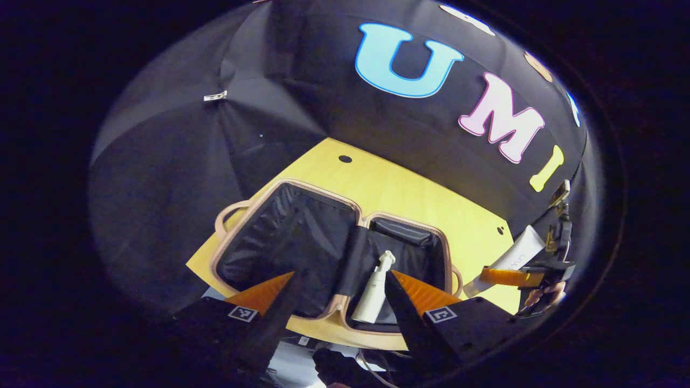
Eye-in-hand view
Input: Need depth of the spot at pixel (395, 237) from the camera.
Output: approximately 41.6 cm
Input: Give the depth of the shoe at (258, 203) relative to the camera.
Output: not found
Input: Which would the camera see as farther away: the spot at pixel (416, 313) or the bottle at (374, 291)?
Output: the bottle at (374, 291)
